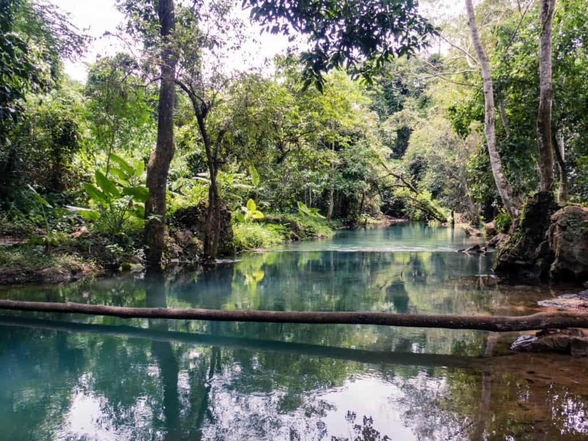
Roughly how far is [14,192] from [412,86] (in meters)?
33.1

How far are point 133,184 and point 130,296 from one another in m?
5.53

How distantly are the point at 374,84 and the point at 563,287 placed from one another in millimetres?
5069

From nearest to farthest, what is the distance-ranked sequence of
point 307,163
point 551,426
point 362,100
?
point 551,426 → point 307,163 → point 362,100

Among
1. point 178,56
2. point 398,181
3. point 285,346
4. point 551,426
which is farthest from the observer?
point 398,181

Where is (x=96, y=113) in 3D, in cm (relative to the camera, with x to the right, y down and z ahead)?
(-471, -255, 930)

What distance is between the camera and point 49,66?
9.02 meters

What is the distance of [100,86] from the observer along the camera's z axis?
8.77 meters

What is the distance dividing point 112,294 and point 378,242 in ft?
42.3

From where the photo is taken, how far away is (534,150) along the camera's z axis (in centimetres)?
1064

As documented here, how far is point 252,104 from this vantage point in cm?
938

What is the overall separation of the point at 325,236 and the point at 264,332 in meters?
16.6

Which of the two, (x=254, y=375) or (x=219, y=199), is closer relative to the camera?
(x=254, y=375)

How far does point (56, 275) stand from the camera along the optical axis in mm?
8031

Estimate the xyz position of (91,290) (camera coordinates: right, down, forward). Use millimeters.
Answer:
(-3694, 1273, 7133)

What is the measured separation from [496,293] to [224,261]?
288 inches

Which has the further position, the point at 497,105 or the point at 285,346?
the point at 497,105

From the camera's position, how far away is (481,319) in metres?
3.51

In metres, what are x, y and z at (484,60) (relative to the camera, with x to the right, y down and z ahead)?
(4.47, -3.75, 9.16)

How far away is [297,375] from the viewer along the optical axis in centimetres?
350

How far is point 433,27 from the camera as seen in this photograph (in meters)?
4.37

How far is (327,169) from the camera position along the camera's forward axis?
23.2 m
